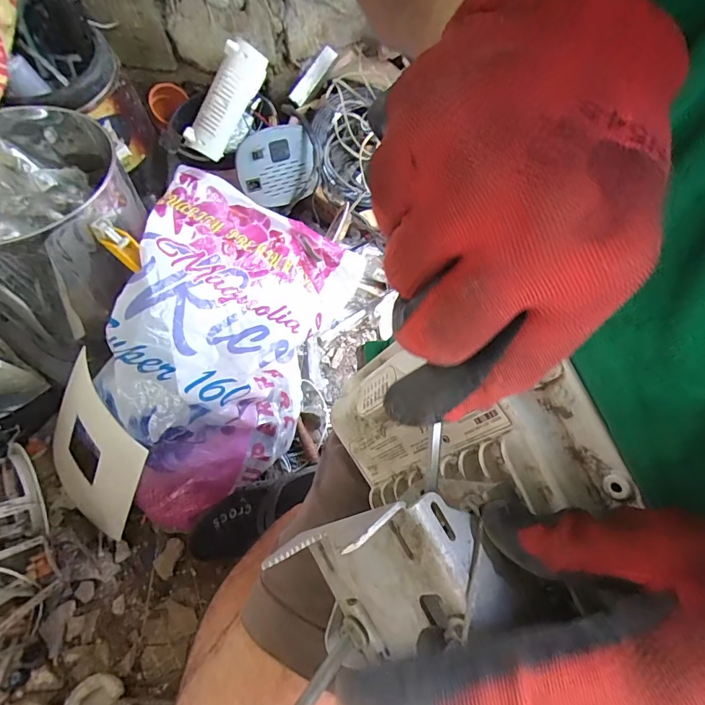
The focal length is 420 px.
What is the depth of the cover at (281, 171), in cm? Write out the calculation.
Edge pixels: (277, 125), (276, 208)
Real size: about 17.1 cm
Size in pixels = sqrt((277 - 276)^2 + (208 - 125)^2) = 83 px
Depth = focal length * real size / size in pixels = 420 * 17.1 / 83 = 86.5 cm
